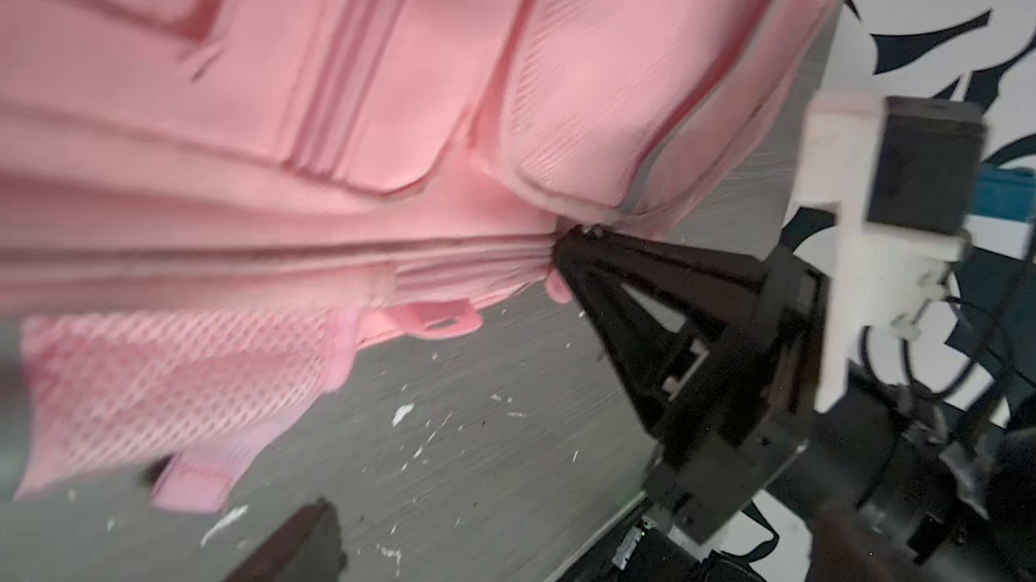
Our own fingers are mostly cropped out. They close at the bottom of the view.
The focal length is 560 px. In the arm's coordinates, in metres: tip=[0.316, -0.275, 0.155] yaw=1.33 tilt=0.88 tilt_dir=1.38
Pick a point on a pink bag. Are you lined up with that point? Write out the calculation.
Pink bag: pixel (215, 35)
Going straight down, the gripper lands at: (282, 327)
Gap right in the picture ≈ -0.008 m
Gap up in the picture ≈ 0.072 m
Picture right, in the arm's axes = (cos(yaw), sin(yaw)) = (cos(1.33), sin(1.33)) = (0.238, 0.971)
Picture up, in the arm's axes = (-sin(yaw), cos(yaw)) = (-0.971, 0.238)
Move = gap right × picture right + gap up × picture up = -0.008 × (0.238, 0.971) + 0.072 × (-0.971, 0.238) = (-0.072, 0.009) m
New position = tip + move = (0.316, -0.275) + (-0.072, 0.009) = (0.244, -0.266) m
Length of the move = √((-0.072)² + 0.009²) = 0.073 m
Lined up (within 0.02 m)? 0.073 ≥ 0.02, so no
